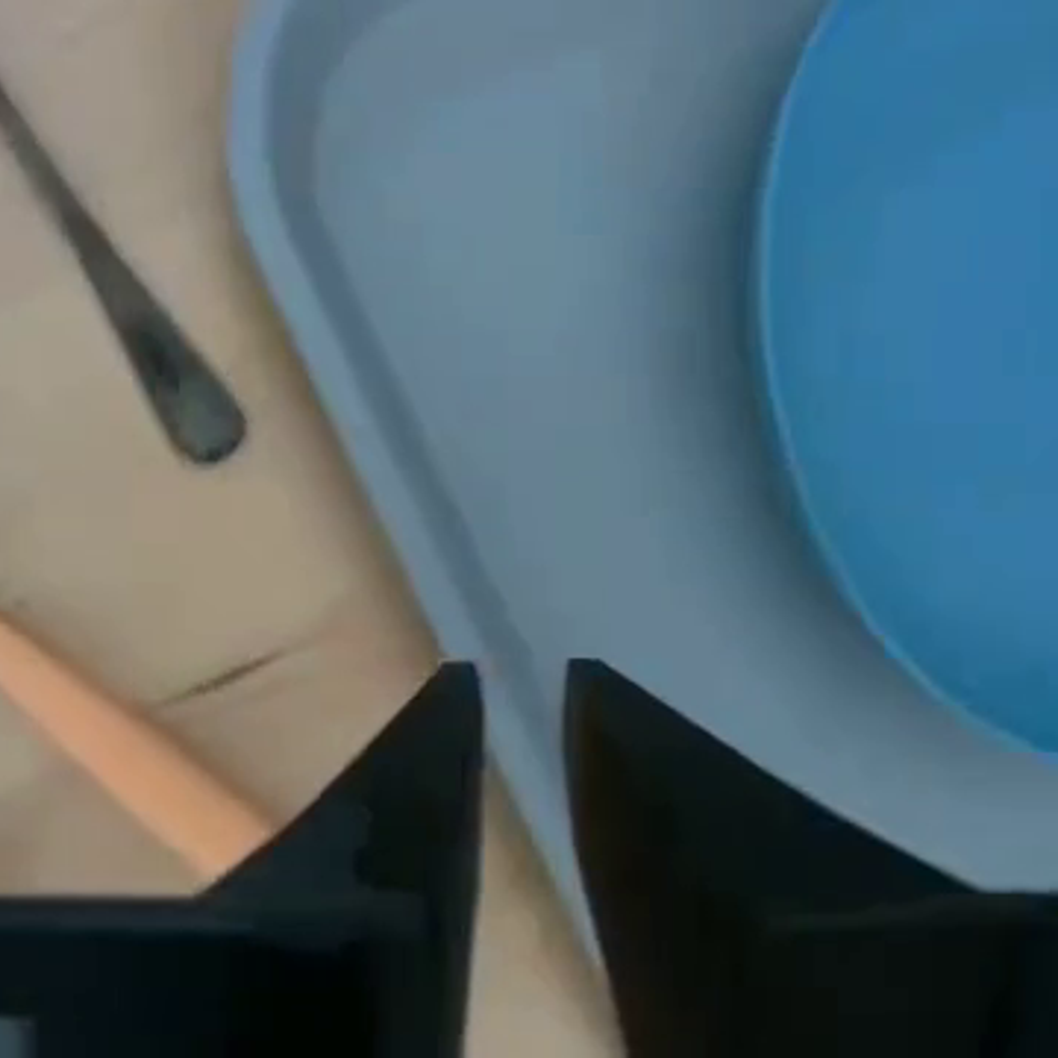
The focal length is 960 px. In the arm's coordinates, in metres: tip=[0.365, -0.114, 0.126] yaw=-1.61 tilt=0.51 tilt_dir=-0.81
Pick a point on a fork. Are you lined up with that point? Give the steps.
Fork: pixel (33, 706)
Where the gripper would land: (277, 625)
Error right in the picture: about -0.054 m
Error up in the picture: about -0.016 m
Picture right, in the arm's axes = (cos(yaw), sin(yaw)) = (cos(-1.61), sin(-1.61)) = (-0.039, -0.999)
Picture up, in the arm's axes = (-sin(yaw), cos(yaw)) = (0.999, -0.039)
Move = error right * picture right + error up * picture up = -0.054 * (-0.039, -0.999) + (-0.016) * (0.999, -0.039) = (-0.014, 0.055) m
Target = tip + move = (0.365, -0.114) + (-0.014, 0.055) = (0.351, -0.059) m
Length of the move = sqrt((-0.014)^2 + 0.055^2) = 0.057 m
Lined up (within 0.02 m)? 0.057 >= 0.02, so no
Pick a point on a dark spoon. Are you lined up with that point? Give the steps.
Dark spoon: pixel (110, 280)
Where the gripper would land: (277, 625)
Error right in the picture: about -0.038 m
Error up in the picture: about 0.079 m
Picture right, in the arm's axes = (cos(yaw), sin(yaw)) = (cos(-1.61), sin(-1.61)) = (-0.039, -0.999)
Picture up, in the arm's axes = (-sin(yaw), cos(yaw)) = (0.999, -0.039)
Move = error right * picture right + error up * picture up = -0.038 * (-0.039, -0.999) + 0.079 * (0.999, -0.039) = (0.080, 0.035) m
Target = tip + move = (0.365, -0.114) + (0.080, 0.035) = (0.445, -0.079) m
Length of the move = sqrt(0.080^2 + 0.035^2) = 0.087 m
Lined up (within 0.02 m)? 0.087 >= 0.02, so no
